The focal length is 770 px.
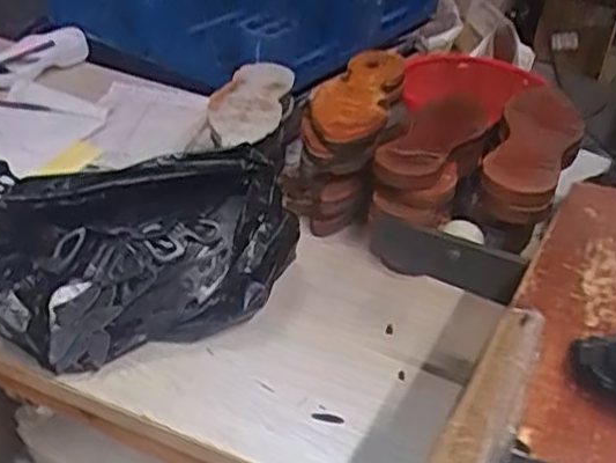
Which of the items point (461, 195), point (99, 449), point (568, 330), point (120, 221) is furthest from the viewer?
point (99, 449)

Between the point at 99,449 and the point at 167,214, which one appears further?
the point at 99,449

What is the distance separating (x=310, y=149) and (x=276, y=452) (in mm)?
429

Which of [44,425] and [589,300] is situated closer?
[589,300]

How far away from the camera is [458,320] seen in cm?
89.8

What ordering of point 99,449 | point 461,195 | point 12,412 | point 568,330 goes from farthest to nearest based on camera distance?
point 12,412 → point 99,449 → point 461,195 → point 568,330

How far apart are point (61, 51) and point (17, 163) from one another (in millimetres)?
436

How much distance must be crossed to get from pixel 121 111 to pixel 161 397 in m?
0.732

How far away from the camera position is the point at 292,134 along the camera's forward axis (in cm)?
125.6

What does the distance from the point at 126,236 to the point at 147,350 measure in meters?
0.127

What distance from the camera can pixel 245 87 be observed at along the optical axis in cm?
117.8

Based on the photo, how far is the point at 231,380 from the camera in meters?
0.819

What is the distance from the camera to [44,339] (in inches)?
31.38

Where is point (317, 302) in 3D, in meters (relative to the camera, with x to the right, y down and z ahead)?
(0.012, 0.088, 0.954)

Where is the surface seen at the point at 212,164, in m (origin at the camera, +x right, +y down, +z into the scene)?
(-0.109, -0.076, 0.880)

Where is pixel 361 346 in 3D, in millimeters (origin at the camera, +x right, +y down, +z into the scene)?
(61, 132, 880)

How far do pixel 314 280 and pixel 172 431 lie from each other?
31.5 centimetres

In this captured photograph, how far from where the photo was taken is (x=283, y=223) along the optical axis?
2.841ft

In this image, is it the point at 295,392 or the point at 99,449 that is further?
the point at 99,449

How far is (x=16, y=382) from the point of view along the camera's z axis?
848 millimetres

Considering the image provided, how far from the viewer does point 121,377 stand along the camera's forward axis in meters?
0.809

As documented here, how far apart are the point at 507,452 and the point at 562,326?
158 mm

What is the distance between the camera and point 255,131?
107.8 cm
